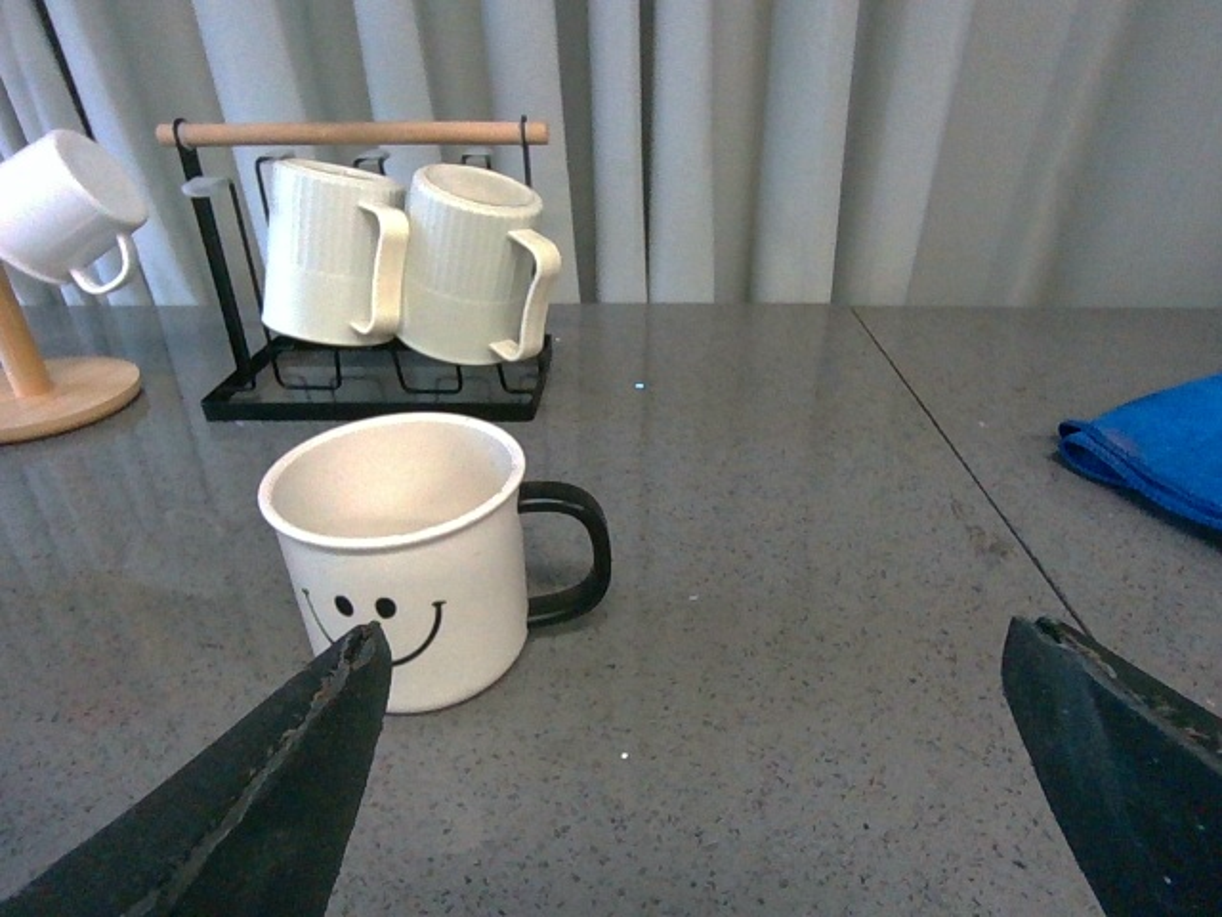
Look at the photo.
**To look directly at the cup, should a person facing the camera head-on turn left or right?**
right

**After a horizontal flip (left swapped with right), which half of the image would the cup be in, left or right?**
right

